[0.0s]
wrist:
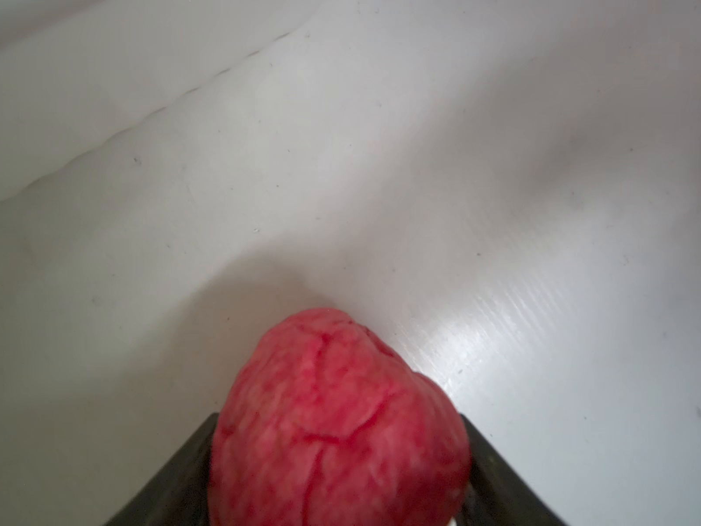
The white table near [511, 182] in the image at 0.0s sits 15.4 cm from the camera.
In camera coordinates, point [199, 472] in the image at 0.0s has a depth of 6.6 cm.
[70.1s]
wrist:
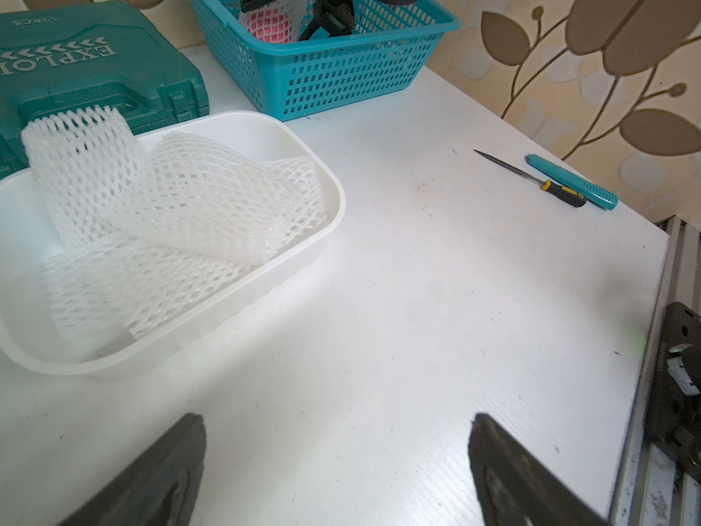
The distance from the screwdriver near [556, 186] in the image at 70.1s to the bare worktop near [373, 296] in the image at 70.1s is 35.3 cm.
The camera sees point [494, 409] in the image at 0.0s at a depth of 14.0 cm.
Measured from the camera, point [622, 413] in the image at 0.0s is 15.7 cm away.
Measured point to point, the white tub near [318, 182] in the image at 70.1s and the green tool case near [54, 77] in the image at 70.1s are 27.1 cm apart.
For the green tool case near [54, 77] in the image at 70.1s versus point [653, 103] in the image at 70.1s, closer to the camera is the green tool case near [54, 77] in the image at 70.1s.
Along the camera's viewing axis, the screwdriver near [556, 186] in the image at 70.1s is 45.1 cm out.
